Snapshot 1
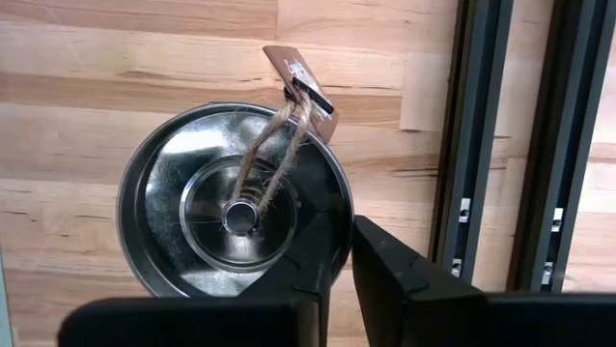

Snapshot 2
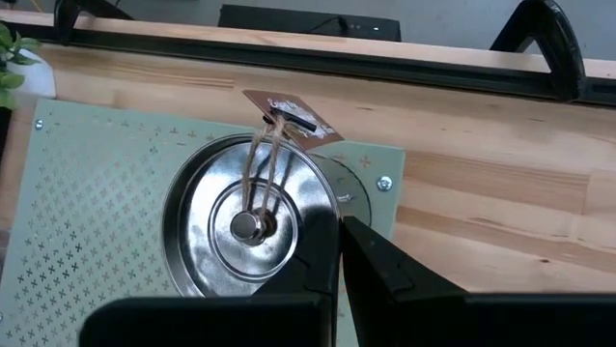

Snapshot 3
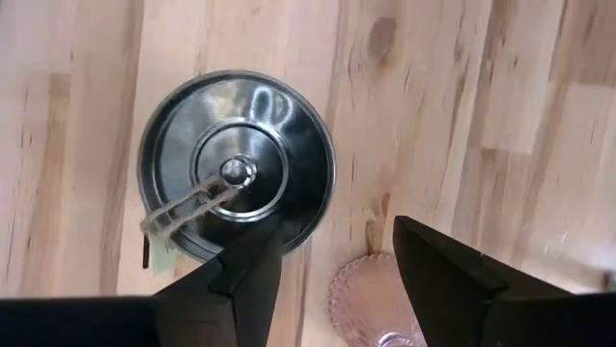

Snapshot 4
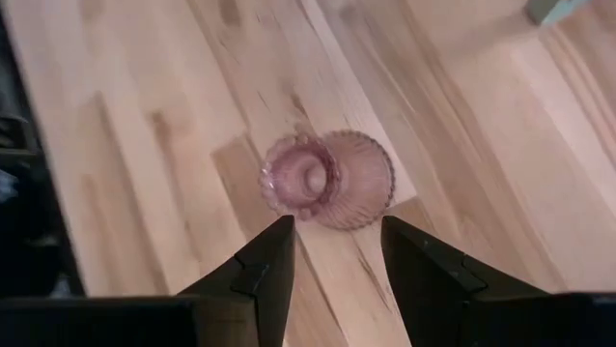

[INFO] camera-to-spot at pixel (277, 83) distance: 24.1 cm
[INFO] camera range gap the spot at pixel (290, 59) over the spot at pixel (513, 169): 5.5 cm
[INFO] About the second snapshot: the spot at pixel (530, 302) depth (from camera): 3.4 cm
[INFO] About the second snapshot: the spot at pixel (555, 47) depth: 25.3 cm
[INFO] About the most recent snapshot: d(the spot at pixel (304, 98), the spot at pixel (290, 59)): 3.3 cm
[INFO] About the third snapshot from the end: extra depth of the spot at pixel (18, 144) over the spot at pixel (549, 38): 21.9 cm
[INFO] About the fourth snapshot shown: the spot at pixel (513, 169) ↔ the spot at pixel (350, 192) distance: 10.1 cm
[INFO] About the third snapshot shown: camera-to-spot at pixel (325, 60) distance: 20.0 cm
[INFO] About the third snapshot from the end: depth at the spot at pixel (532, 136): 28.4 cm
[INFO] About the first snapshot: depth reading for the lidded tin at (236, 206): 11.0 cm
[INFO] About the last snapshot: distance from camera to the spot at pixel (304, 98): 23.3 cm
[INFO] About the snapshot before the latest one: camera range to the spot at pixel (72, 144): 21.2 cm
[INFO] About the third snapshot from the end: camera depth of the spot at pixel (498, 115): 29.3 cm
